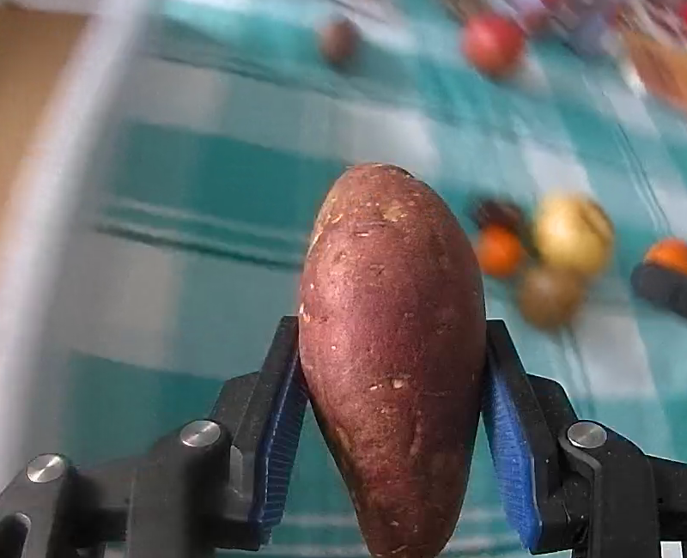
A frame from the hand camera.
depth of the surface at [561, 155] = 476 millimetres
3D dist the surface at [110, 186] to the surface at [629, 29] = 761 millimetres
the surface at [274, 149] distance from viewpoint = 371 millimetres
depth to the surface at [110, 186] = 314 millimetres
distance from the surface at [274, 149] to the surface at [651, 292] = 266 millimetres
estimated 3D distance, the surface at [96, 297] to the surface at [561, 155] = 424 millimetres
